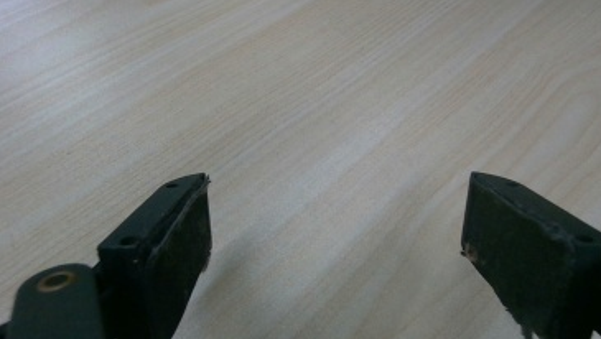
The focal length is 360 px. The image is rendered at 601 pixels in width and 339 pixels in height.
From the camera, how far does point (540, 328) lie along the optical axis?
6.8cm

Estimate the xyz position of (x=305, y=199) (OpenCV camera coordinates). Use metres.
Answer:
(0.002, 0.011, 0.126)

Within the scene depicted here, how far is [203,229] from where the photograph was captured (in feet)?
0.300

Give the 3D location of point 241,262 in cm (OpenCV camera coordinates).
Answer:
(-1.9, 3.0, 11.5)

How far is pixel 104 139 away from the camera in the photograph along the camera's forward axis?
5.39 inches

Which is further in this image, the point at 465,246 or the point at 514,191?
the point at 465,246

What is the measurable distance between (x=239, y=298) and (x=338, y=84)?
95mm

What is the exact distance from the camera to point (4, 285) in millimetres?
110

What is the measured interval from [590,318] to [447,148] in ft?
0.275

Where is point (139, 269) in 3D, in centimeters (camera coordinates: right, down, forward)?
(-2.8, 1.7, 6.3)

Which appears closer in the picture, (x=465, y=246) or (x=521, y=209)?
(x=521, y=209)

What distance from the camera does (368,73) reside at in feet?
0.519

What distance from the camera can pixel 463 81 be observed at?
6.20 inches

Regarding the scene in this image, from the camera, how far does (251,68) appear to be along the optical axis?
0.517 ft

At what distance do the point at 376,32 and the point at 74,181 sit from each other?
144 millimetres

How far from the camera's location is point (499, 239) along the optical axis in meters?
0.080

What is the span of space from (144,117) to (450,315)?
13.1cm

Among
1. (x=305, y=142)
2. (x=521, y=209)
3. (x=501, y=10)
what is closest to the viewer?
(x=521, y=209)

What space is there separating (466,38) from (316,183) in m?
0.111

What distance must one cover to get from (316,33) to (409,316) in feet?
0.423

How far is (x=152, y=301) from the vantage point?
66mm

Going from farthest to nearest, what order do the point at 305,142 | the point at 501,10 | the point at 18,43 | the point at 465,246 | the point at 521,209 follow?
the point at 501,10 > the point at 18,43 > the point at 305,142 > the point at 465,246 > the point at 521,209

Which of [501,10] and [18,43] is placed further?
[501,10]
